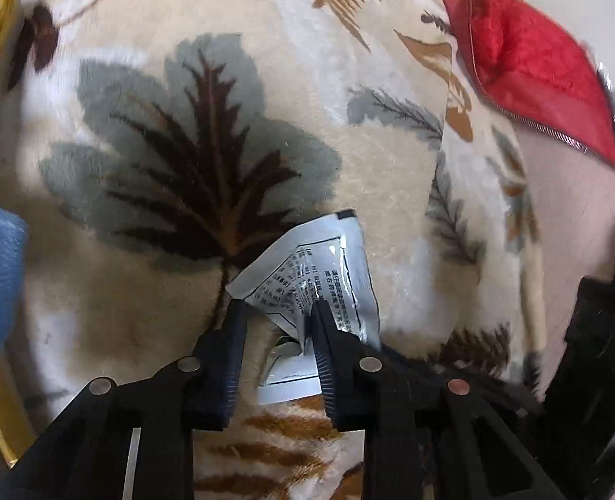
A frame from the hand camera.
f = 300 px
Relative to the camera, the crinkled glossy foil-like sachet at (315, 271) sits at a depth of 12.5 cm.
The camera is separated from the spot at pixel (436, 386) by 7.2 cm.
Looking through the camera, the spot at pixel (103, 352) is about 8.9 cm away.
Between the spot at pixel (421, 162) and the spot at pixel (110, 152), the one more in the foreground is the spot at pixel (110, 152).
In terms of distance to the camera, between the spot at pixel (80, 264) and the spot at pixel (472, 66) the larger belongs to the spot at pixel (472, 66).
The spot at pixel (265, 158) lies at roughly 13.4 cm from the camera.
